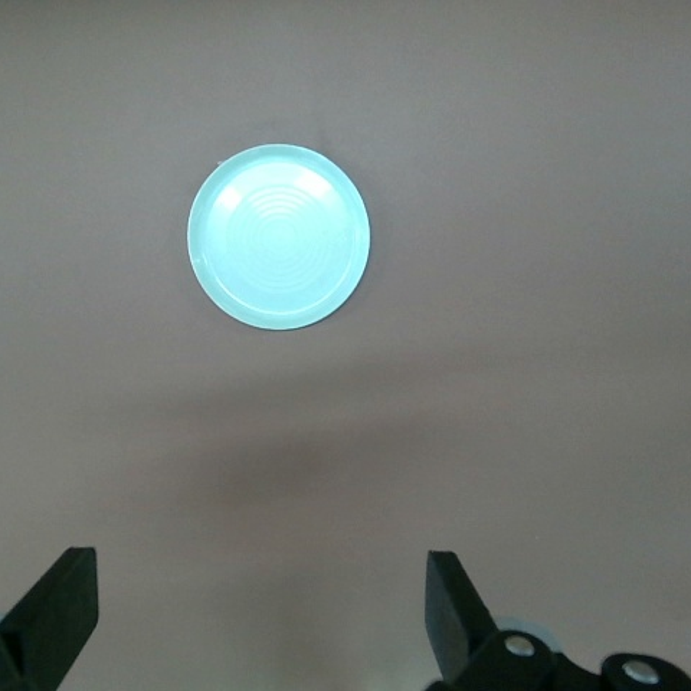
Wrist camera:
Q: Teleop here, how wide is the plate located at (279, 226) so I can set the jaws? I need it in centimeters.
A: 18.5
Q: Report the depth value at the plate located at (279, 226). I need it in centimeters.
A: 57.5
